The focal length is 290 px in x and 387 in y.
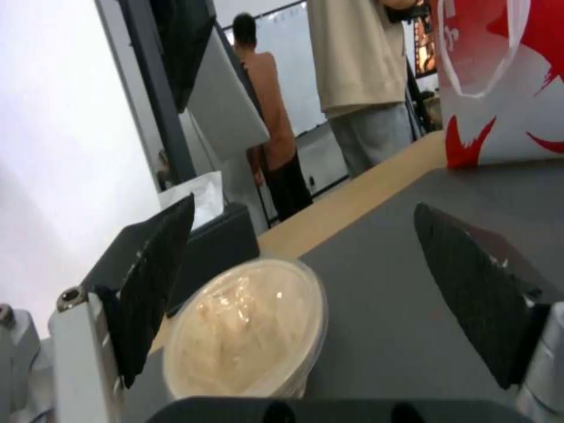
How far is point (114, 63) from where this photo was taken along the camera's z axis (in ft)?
1.991

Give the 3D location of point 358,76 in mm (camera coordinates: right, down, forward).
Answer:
(309, -403, 1138)

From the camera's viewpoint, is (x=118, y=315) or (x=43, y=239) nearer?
(x=118, y=315)

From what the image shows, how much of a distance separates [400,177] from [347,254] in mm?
330

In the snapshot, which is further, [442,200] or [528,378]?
[442,200]

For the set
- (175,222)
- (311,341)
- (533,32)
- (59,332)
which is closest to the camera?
(59,332)

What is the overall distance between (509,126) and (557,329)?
1.700 ft

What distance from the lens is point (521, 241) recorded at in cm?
35.1

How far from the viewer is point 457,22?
45.7cm

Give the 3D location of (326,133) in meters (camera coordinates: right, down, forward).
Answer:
(0.488, -0.630, 3.064)

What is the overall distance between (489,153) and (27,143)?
0.884 m

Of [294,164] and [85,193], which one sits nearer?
[85,193]

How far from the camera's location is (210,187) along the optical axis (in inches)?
23.88

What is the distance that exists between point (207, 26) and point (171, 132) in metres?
0.238

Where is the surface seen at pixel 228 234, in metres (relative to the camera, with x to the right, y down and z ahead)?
(-0.105, 0.035, 0.570)

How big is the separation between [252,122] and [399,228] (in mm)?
1431

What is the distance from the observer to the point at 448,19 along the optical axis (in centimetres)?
46.9

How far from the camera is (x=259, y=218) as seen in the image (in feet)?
9.827

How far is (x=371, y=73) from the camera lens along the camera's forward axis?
1.127 meters

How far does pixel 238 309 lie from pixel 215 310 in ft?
0.092

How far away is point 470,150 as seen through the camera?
0.546m

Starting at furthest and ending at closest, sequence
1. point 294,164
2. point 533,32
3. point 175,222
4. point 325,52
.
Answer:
point 294,164 > point 325,52 > point 533,32 > point 175,222

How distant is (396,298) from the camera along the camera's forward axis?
35.3 cm
